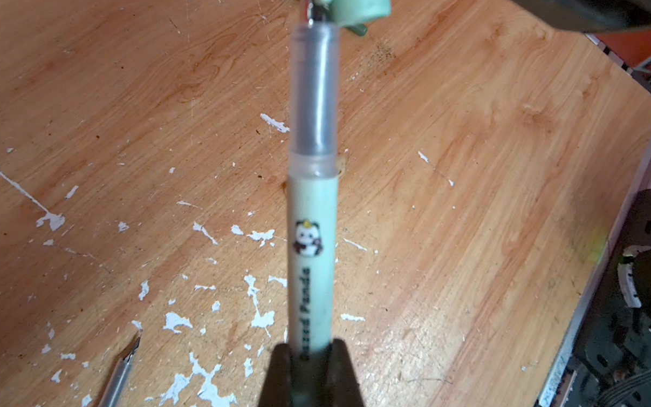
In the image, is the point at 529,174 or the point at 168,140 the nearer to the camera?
the point at 168,140

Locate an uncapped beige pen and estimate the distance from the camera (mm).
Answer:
(114, 402), 229 mm

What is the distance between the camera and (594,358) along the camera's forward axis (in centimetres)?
33.8

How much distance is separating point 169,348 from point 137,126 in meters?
0.155

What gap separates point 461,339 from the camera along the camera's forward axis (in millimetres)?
312

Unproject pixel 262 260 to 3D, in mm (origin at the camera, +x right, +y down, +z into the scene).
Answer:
(-48, 38, 280)

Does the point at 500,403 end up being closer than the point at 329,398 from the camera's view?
No

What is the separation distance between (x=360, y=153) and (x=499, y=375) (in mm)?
198

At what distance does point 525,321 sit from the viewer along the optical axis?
33.2cm

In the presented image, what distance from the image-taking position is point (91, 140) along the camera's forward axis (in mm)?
262

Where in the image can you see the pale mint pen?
[312,262]

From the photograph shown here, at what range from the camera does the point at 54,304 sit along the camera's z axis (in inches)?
9.28

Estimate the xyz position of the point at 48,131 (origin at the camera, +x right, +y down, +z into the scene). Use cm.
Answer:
(-20.7, -5.1, 25.4)

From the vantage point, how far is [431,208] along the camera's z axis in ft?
1.087

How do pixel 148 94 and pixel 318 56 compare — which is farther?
pixel 148 94

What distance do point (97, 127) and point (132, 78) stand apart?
0.156 ft

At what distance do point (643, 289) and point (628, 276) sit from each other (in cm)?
1.4

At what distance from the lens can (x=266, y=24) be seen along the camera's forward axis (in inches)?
12.87

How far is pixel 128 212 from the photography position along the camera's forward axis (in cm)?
26.0
